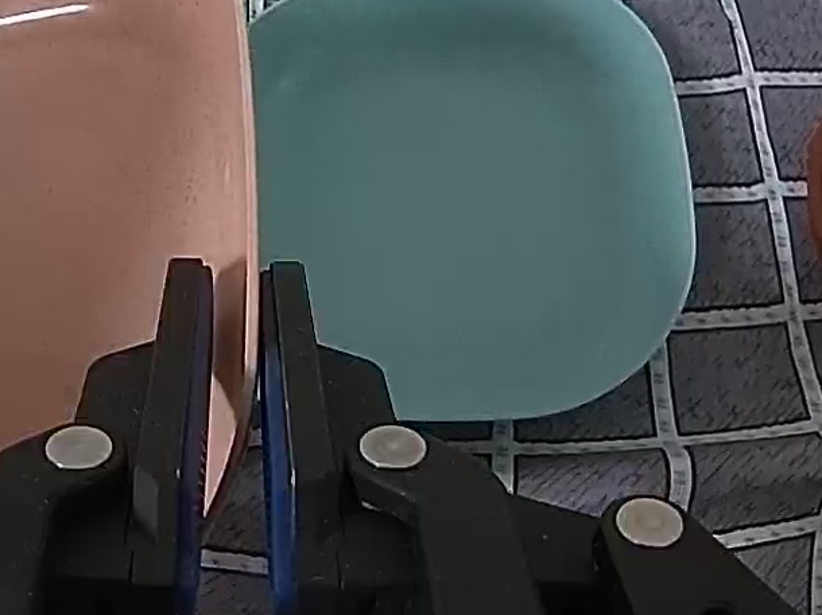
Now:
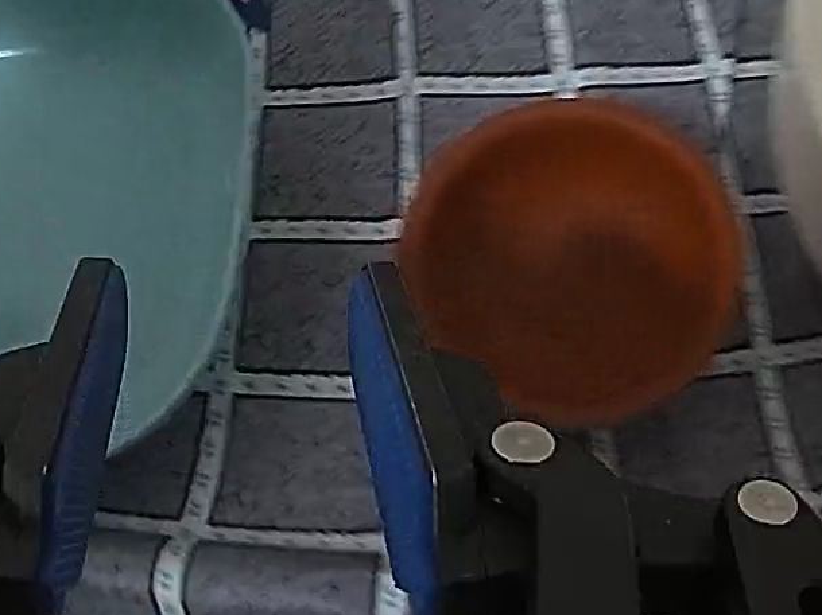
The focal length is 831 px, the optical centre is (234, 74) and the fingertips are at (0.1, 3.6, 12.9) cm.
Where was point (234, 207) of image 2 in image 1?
[682, 177]
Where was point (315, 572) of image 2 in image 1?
[788, 450]
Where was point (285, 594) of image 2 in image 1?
[774, 469]
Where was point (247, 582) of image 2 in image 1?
[744, 466]
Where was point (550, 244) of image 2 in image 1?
out of view
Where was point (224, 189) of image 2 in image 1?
[666, 163]
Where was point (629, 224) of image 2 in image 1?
out of view
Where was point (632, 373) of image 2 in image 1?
out of view
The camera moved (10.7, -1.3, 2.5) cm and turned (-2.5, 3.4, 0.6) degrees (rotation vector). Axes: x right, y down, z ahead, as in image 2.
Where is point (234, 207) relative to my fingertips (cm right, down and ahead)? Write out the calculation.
In image 1: (682, 177)
Lens distortion: too large to triangulate
Depth by eye ≈ 17.9 cm
Right of the camera = (x - centre x) × depth / focal length = (234 - 234) × 17.9 / 831 = 0.0 cm
Down from the camera = (y - centre y) × depth / focal length = (207 - 74) × 17.9 / 831 = 2.9 cm
Offset = (right, down, depth) - fingertips = (0.0, 2.9, 17.9) - (0.1, 3.6, 12.9) = (-0.1, -0.7, 5.0) cm
Between the fingers? no
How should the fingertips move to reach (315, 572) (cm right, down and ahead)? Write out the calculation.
In image 1: (788, 450)
Lens distortion: too large to triangulate
Depth by eye ≈ 13.7 cm
Right of the camera ≈ 1.5 cm
Down from the camera ≈ 9.5 cm
Offset = (right, down, depth) - fingertips = (1.5, 9.5, 13.7) - (0.1, 3.6, 12.9) = (1.4, 5.9, 0.8) cm
Between the fingers? no
